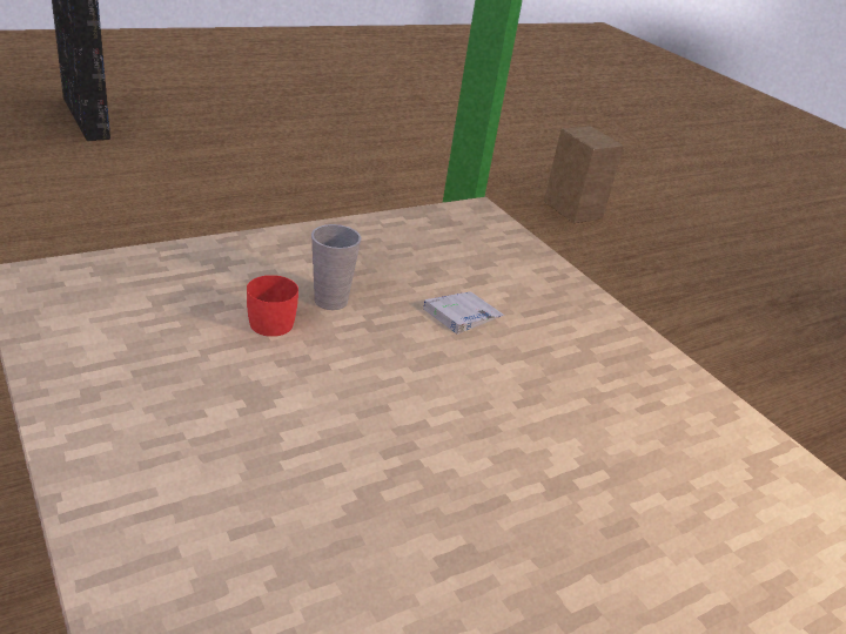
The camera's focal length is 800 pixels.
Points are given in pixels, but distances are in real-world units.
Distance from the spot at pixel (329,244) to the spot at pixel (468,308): 224 mm
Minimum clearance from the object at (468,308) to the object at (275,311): 192 mm
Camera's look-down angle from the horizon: 34 degrees
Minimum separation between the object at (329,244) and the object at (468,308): 109 mm
